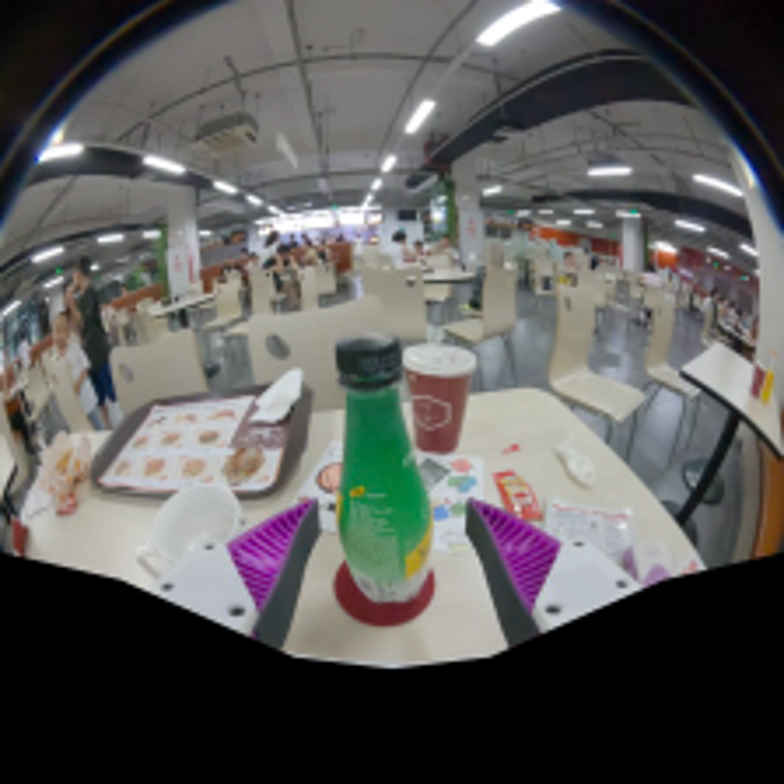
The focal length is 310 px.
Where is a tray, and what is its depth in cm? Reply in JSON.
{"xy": [194, 446], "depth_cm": 40.4}
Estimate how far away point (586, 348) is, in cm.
127.2
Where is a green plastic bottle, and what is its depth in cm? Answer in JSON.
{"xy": [379, 491], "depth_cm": 13.0}
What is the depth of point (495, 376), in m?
2.315
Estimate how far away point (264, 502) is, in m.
0.322
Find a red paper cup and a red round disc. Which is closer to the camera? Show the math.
Red paper cup: at (439, 393), depth ≈ 35.0 cm
Red round disc: at (383, 614), depth ≈ 20.2 cm
Comparison: 20.2 < 35.0
Answer: red round disc
